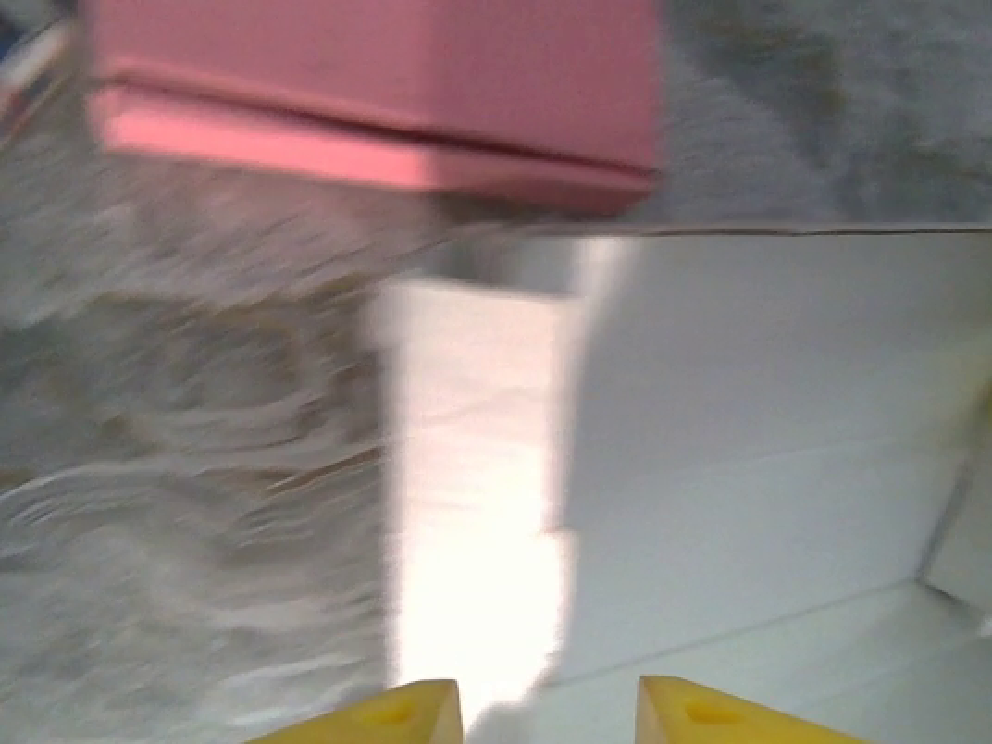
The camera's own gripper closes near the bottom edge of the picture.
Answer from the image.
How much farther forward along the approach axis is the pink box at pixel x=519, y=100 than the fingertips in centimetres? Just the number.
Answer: 12.0
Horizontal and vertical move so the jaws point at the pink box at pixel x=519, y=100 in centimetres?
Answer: 0.6 left; 7.1 up
